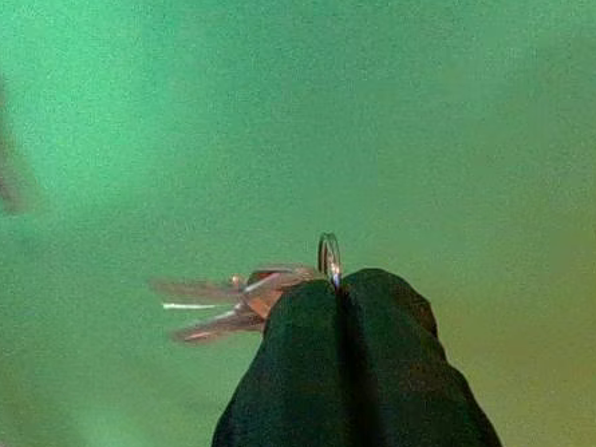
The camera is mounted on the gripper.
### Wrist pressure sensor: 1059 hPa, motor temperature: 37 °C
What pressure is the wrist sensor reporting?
The wrist sensor is reporting a pressure of 1059 hPa.

### dist the keys at pixel (x=247, y=296) to point (x=186, y=70)? I need it in centimetres.
5.3 cm

### Depth to point (x=98, y=79), please. I need it in centimetres.
13.8 cm

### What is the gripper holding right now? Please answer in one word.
Keys

### camera to point (x=587, y=27) distance pls
I need it in centimetres.
8.7 cm

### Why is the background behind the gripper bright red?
It isn't red; it's mostly green.

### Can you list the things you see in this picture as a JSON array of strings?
["dark gripper fingers", "metal ring", "bunch of keys", "green background surface"]

